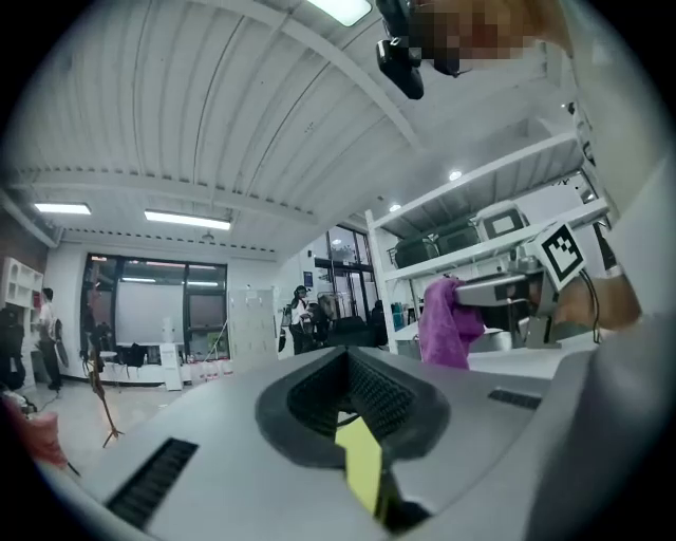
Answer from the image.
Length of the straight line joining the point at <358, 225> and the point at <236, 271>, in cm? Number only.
534
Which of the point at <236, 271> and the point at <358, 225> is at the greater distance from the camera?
point at <358, 225>
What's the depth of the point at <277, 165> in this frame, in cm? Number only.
162
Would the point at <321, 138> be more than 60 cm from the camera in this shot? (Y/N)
Y
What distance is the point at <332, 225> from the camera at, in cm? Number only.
276
